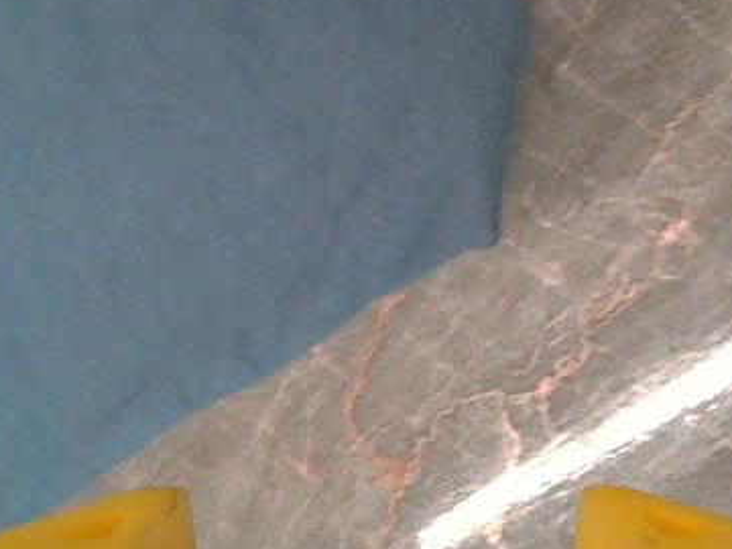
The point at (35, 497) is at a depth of 9.4 inches.
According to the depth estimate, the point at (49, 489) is 9.3 inches from the camera.
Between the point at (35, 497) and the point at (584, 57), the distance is 7.8 inches.
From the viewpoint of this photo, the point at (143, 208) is 7.5 inches away.
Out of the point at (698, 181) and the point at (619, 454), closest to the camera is the point at (698, 181).
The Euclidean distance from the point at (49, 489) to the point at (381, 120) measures 6.0 inches.
